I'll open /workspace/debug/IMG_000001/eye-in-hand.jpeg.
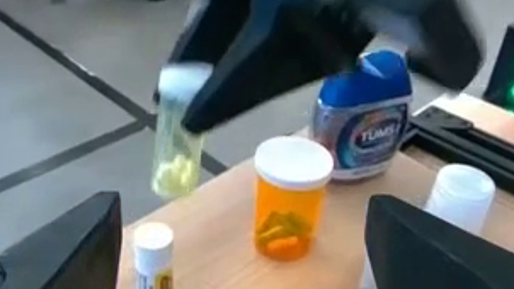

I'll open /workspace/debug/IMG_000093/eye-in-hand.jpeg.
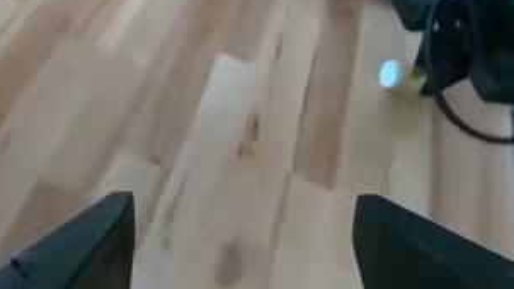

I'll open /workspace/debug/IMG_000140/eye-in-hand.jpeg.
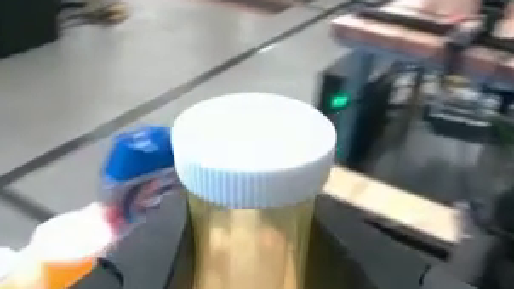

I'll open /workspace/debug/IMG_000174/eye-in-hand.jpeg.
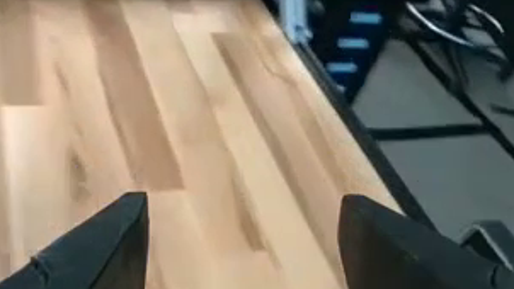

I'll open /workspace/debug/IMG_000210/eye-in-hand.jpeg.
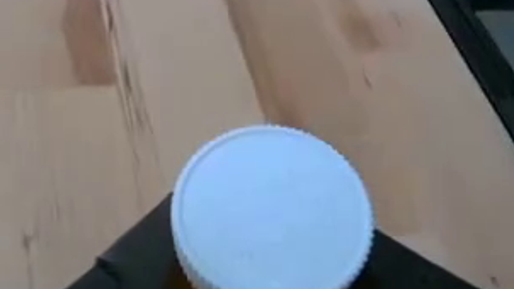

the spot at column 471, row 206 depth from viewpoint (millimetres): 185
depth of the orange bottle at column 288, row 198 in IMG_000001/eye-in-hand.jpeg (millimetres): 323
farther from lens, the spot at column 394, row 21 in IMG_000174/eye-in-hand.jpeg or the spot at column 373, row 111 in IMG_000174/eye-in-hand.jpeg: spot at column 373, row 111 in IMG_000174/eye-in-hand.jpeg
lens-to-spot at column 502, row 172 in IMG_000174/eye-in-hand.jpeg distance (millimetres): 2130
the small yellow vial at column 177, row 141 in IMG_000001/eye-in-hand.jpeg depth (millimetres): 252
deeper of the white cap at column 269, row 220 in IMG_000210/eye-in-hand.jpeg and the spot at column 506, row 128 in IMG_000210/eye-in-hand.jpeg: spot at column 506, row 128 in IMG_000210/eye-in-hand.jpeg
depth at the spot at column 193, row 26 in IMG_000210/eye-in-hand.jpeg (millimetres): 185
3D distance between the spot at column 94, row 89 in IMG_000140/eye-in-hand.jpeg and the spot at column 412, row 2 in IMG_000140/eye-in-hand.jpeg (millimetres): 1750
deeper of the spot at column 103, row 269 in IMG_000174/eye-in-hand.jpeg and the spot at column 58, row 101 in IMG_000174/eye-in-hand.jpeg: spot at column 58, row 101 in IMG_000174/eye-in-hand.jpeg
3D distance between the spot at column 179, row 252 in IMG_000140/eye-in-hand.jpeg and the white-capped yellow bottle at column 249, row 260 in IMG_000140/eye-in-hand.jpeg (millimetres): 16
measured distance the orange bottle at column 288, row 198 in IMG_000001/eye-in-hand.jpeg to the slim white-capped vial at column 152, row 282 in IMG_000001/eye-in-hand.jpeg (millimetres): 98
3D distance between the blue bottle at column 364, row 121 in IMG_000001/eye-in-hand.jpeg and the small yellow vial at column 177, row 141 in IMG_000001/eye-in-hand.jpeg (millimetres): 173
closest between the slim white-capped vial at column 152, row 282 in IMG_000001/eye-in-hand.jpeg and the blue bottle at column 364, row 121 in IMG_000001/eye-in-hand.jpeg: slim white-capped vial
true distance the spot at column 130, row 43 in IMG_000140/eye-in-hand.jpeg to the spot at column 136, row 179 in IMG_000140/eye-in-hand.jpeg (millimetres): 3373
